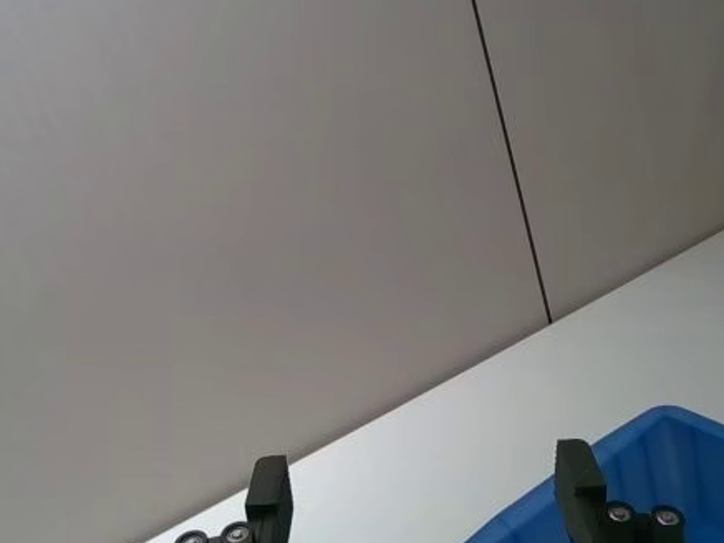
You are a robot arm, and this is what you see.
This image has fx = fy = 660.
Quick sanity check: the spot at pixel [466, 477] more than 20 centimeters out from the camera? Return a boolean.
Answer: true
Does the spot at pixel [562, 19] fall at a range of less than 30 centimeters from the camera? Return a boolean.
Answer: false
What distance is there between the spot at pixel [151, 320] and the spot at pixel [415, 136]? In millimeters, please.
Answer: 256 millimeters
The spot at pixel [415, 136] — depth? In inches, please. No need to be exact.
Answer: 22 inches
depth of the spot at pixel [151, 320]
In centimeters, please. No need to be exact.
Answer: 48 centimeters
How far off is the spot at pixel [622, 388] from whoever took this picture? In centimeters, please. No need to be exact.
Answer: 51 centimeters
